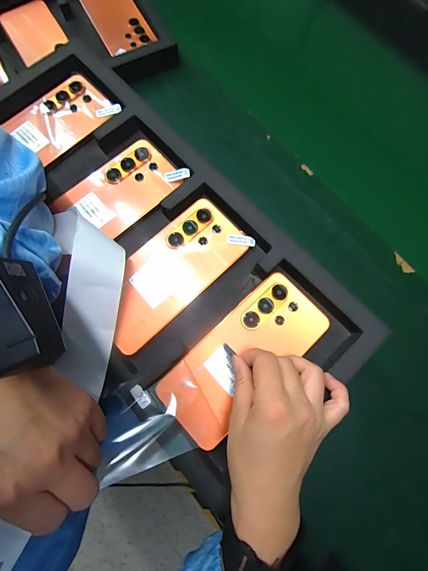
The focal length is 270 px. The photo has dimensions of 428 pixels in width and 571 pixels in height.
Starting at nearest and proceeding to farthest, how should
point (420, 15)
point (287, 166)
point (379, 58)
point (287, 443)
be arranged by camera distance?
point (287, 443) < point (287, 166) < point (420, 15) < point (379, 58)

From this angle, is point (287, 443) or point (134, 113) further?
point (134, 113)

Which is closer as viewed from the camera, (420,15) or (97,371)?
(97,371)

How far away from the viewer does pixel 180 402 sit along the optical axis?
249mm

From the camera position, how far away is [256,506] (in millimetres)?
177

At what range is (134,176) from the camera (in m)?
0.298

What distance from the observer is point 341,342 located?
269 millimetres

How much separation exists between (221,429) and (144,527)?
3.149 feet

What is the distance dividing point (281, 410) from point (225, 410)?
0.081 m

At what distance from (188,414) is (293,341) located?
121 mm

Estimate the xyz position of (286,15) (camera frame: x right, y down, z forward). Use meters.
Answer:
(0.348, -1.291, 1.276)

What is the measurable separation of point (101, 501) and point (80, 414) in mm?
1020

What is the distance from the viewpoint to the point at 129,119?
0.981 ft

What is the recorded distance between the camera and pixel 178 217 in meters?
0.285

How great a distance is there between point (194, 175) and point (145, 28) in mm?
327

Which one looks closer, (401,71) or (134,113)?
(134,113)

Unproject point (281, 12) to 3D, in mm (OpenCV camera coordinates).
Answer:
(320, -1300, 1271)

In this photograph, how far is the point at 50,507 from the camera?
0.160m

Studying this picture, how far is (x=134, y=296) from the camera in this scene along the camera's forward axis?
270 mm

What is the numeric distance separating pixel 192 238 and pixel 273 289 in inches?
3.88

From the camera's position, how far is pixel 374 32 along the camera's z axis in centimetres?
56.9

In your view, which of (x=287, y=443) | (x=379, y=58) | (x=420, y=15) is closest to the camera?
(x=287, y=443)

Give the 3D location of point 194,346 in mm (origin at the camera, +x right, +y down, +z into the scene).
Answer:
(-19, 60, 259)
